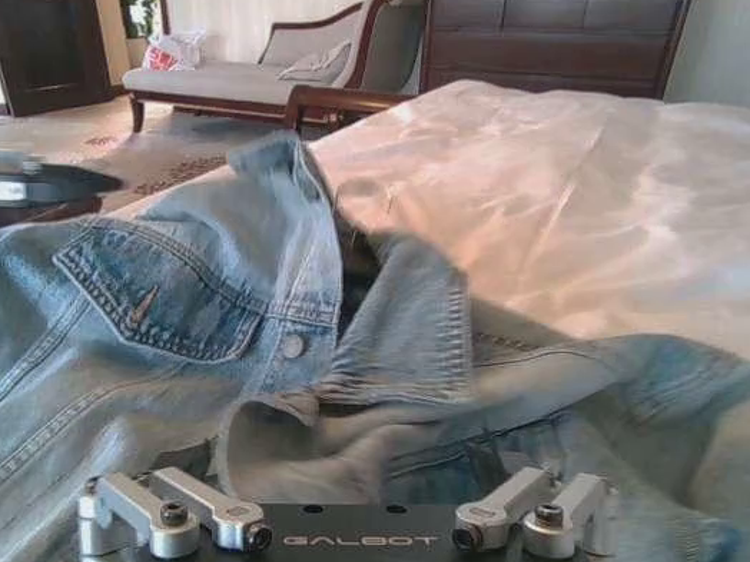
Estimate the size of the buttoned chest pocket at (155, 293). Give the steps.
Physical span ≈ 14.1 cm
Edge pixels: (83, 235), (235, 358)
Apparent span = √((235 - 83)² + (358 - 235)²) = 196 px
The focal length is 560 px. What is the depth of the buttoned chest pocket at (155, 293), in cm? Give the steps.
Distance from the camera = focal length × physical span / apparent span = 560 × 14.1 / 196 = 40.3 cm
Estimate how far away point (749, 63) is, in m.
2.66
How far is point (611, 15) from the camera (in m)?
2.46
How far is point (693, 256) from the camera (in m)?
0.55
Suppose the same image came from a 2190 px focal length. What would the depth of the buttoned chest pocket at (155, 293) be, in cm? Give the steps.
Distance from the camera = focal length × physical span / apparent span = 2190 × 14.1 / 196 = 157.5 cm
